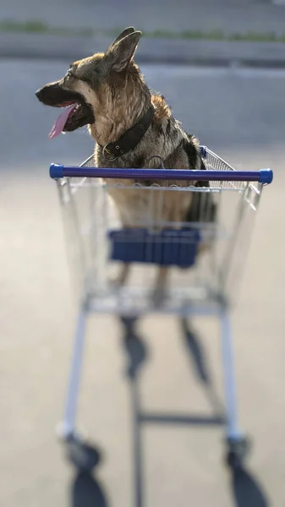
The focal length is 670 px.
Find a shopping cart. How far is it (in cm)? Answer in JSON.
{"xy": [154, 248], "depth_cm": 223.5}
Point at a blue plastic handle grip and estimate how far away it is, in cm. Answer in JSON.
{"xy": [163, 174], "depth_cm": 151.6}
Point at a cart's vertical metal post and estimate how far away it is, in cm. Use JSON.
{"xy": [228, 378], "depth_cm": 228.5}
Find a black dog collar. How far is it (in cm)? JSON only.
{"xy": [128, 138], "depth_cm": 156.5}
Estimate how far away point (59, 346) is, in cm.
270.3
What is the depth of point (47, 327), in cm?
279.0
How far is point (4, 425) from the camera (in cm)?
238.6
